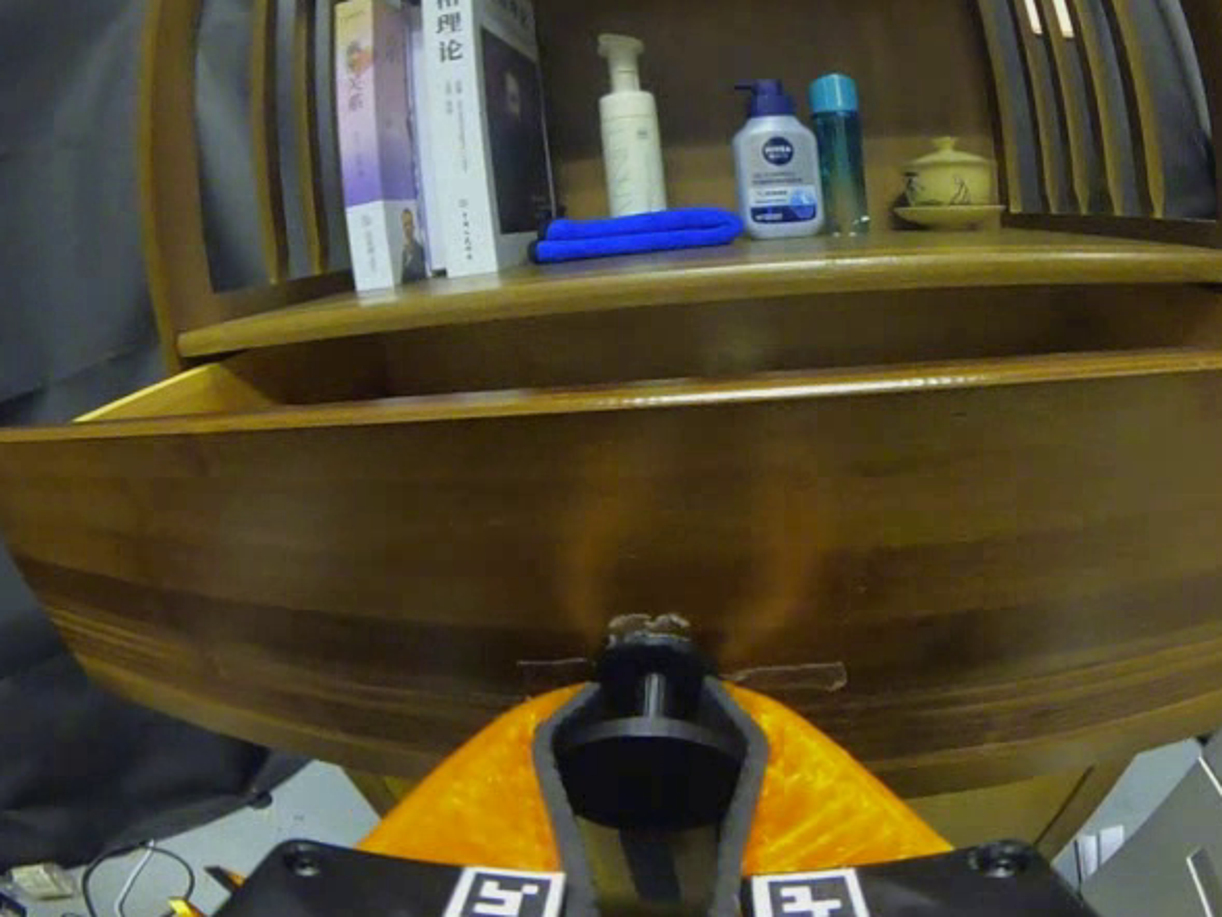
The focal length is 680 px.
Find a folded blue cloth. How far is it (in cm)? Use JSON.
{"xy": [635, 241], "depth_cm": 41.9}
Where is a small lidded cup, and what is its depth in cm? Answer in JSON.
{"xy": [947, 181], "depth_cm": 43.9}
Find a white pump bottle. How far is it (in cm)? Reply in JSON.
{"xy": [629, 129], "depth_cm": 45.0}
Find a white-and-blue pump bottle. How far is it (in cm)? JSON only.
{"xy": [776, 162], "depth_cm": 44.3}
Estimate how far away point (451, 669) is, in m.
0.150
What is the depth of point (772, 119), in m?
0.433
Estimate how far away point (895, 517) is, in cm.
12.4
